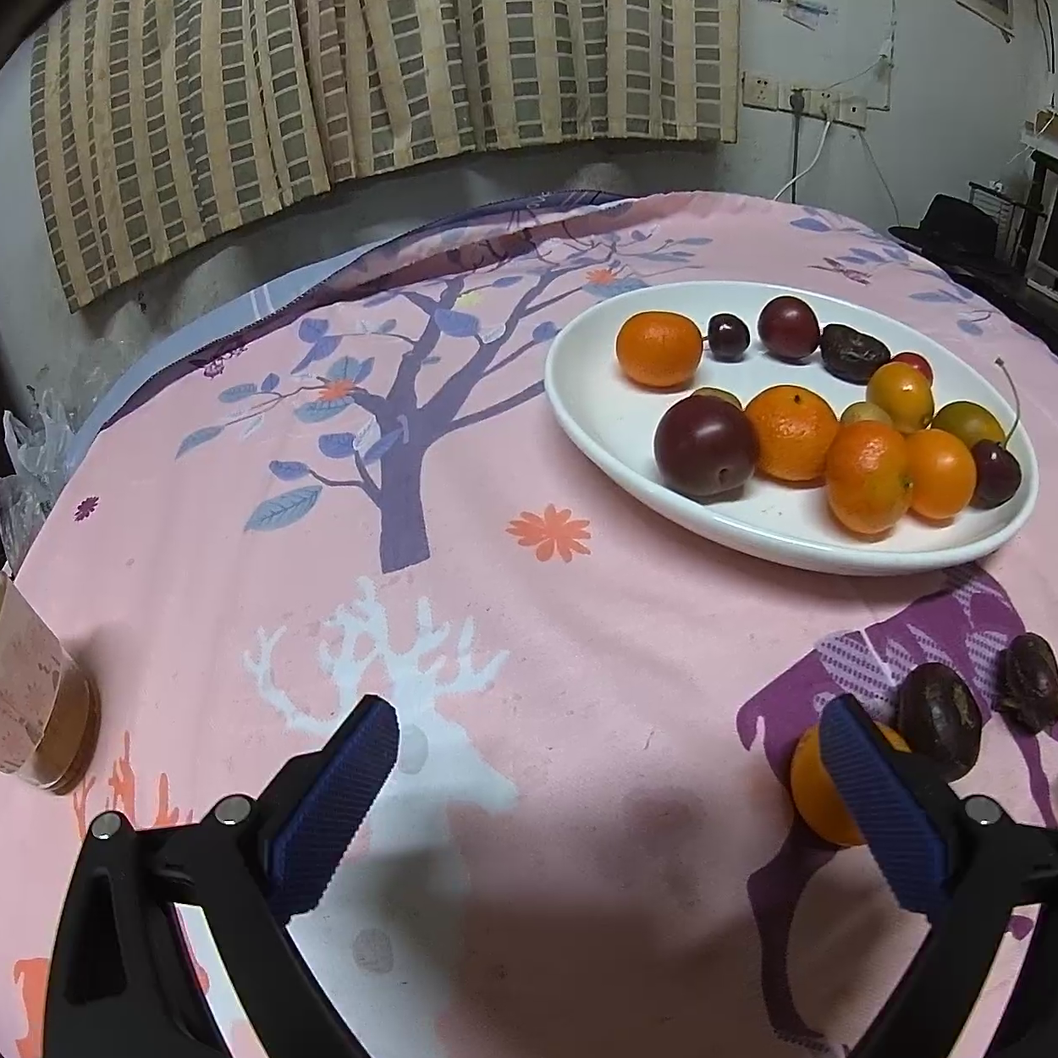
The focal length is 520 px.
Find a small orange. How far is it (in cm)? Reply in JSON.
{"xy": [658, 349], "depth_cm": 24.6}
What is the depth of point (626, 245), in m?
0.47
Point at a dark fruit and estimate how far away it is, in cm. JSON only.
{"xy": [706, 444], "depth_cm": 18.6}
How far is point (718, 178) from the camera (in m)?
0.89
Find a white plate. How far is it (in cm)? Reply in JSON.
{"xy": [607, 414], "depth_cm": 24.8}
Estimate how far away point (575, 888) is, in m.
0.12
